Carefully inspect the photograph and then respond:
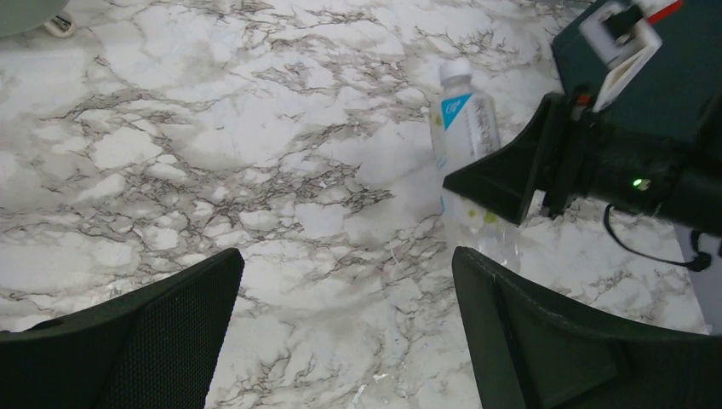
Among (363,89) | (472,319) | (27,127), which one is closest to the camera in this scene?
(472,319)

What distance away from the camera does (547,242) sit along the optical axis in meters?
0.541

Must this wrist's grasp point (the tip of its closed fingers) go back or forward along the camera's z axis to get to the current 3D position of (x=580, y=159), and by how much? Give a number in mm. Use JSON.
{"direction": "forward", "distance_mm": 114}

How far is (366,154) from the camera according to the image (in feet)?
1.510

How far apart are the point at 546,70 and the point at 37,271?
0.731 meters

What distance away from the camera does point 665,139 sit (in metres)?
0.256

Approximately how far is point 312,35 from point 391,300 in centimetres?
34.4

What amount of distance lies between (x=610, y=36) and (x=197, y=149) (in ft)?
1.227

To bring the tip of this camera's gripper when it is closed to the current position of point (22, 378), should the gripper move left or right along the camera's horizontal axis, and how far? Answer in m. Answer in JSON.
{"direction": "left", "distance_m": 0.041}

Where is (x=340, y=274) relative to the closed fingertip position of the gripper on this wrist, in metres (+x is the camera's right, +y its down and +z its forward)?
(-0.019, 0.055, 0.265)

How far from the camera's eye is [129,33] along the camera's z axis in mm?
385

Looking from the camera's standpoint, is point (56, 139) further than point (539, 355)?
Yes

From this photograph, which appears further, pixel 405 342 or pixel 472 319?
pixel 405 342

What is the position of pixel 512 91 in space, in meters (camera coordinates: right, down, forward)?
(0.234, -0.186, 0.583)

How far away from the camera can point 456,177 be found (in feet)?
1.078

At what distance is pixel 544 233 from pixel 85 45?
0.608 m

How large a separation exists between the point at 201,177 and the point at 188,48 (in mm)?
150

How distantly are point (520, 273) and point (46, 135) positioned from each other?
0.562 metres

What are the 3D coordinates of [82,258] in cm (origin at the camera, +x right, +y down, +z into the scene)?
(-25.4, 4.4, 32.8)

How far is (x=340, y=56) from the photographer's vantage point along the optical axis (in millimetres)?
478

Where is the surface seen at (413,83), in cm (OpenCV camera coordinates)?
(6.8, -17.5, 51.3)

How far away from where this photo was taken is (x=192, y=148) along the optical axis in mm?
384

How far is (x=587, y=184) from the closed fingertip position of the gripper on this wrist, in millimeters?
216

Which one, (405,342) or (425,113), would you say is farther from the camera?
(425,113)

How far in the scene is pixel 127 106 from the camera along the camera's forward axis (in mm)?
369

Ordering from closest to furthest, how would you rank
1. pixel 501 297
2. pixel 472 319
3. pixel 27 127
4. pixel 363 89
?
pixel 501 297, pixel 472 319, pixel 27 127, pixel 363 89

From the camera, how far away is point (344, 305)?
408 millimetres
